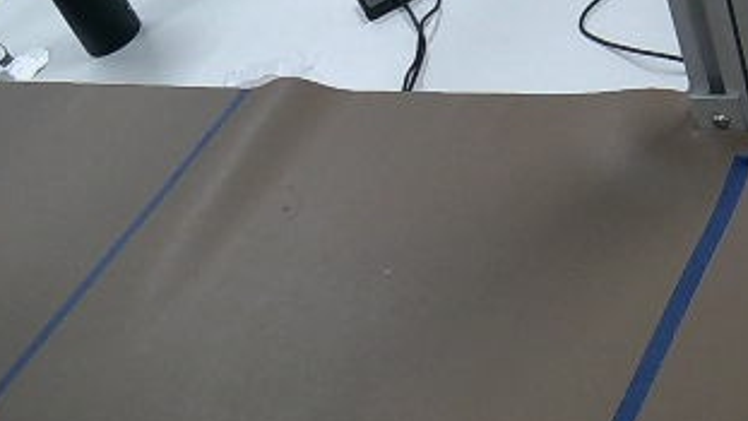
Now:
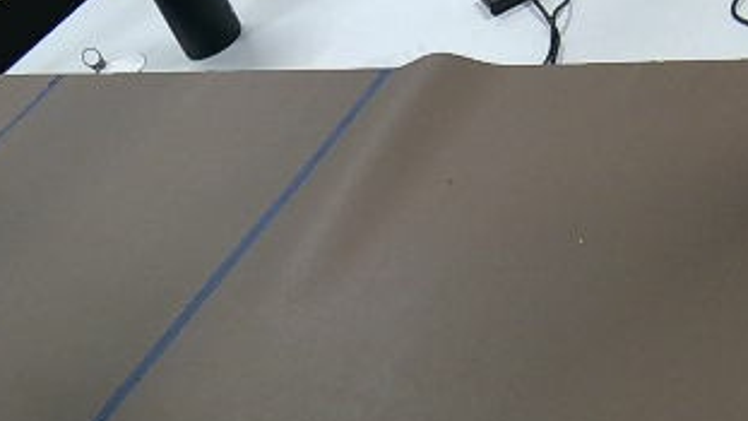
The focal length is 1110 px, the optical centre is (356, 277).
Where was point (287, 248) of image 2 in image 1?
[138, 271]
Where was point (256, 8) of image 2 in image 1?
[156, 3]
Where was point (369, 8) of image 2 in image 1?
[258, 8]
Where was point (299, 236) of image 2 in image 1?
[150, 259]
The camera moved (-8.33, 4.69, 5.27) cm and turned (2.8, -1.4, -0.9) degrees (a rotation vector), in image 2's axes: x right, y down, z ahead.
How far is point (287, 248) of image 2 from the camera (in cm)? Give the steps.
Match in image 1: (138, 271)
Lens distortion: small
Without the rotation = (138, 271) rotated by (-2.8, 1.4, 0.9) degrees = (166, 322)
Parallax in x = 166 - 287 = -121 px
Pixels from centre = 166 - 356 = -190 px
Depth = (focal length * move right - pixels from centre * move ahead) / parallax = (1110 * (-8.33) - (-190) * 5.27) / (-121) = (-9246.3 - (-1001.3)) / (-121) = -8245 / (-121) = 68.1 cm
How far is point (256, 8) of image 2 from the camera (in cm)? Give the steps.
Match in image 1: (156, 3)
Lens distortion: small
Without the rotation = (156, 3) rotated by (-2.8, 1.4, 0.9) degrees = (190, 58)
Parallax in x = 190 - 256 = -66 px
Pixels from centre = 190 - 356 = -166 px
Depth = (focal length * move right - pixels from centre * move ahead) / parallax = (1110 * (-8.33) - (-166) * 5.27) / (-66) = (-9246.3 - (-874.82)) / (-66) = -8371.48 / (-66) = 126.8 cm
